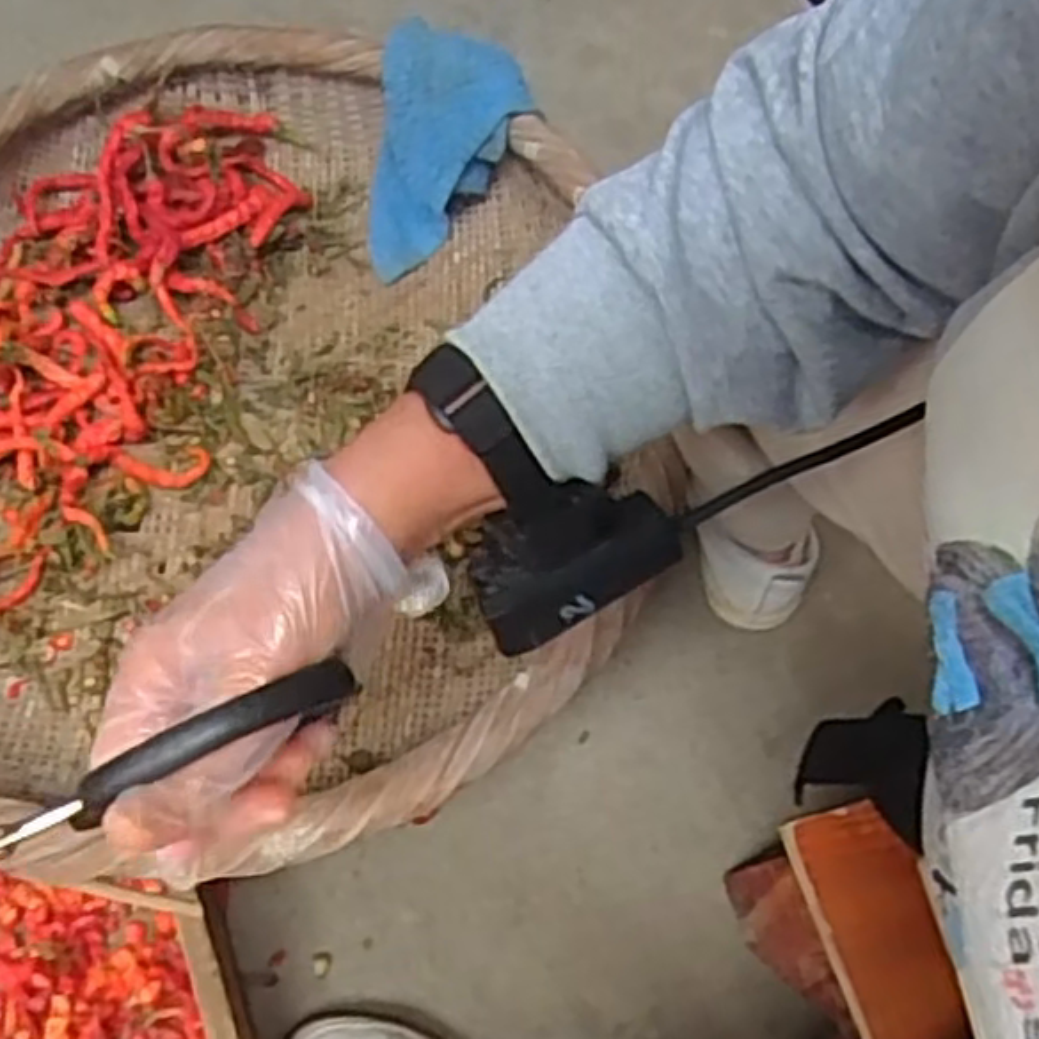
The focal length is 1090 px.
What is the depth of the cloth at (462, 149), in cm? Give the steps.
Endpoints: (418, 17), (393, 282)
Physical size ~ 18.1 cm
Apparent size = sqrt((418 - 393)**2 + (282 - 17)**2) = 266 px
Depth = focal length * physical size / apparent size = 1090 * 18.1 / 266 = 74.2 cm
